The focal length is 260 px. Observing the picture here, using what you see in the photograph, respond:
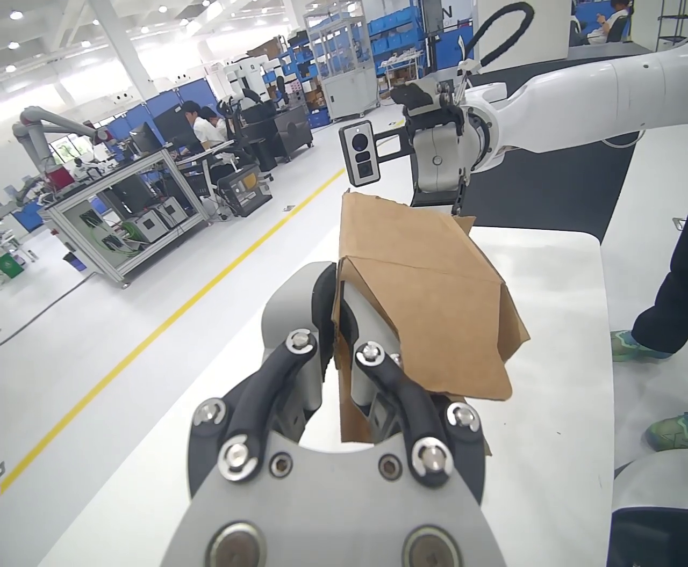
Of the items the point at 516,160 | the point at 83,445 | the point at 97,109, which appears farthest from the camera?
the point at 97,109

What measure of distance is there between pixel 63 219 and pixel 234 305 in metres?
1.780

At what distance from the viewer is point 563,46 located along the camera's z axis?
63.9cm

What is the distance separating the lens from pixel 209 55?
18.075 feet

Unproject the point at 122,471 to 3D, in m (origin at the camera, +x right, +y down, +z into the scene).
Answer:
(-0.346, 0.301, 0.386)

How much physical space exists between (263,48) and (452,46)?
14.288 ft

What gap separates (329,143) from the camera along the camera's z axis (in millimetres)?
4310

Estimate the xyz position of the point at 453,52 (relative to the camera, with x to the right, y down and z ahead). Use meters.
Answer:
(2.616, -5.155, 5.312)

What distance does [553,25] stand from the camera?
61.5 cm

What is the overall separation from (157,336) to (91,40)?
22.675 ft

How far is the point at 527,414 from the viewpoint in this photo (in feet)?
0.965

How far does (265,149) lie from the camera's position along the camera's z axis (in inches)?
155.92

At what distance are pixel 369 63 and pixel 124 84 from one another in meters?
5.249

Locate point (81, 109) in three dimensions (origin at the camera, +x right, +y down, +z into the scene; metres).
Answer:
(-5.127, -3.580, 4.669)

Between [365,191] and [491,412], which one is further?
[365,191]

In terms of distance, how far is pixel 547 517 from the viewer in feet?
0.729

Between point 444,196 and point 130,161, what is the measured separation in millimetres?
3169

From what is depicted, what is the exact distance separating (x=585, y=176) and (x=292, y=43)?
7952 millimetres

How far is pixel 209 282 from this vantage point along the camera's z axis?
2056 millimetres

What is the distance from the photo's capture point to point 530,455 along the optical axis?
0.265 meters

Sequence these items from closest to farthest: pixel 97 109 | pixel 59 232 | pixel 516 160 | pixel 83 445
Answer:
pixel 516 160 → pixel 83 445 → pixel 59 232 → pixel 97 109

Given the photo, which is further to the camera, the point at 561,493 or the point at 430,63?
the point at 430,63

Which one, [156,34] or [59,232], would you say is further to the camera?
[156,34]
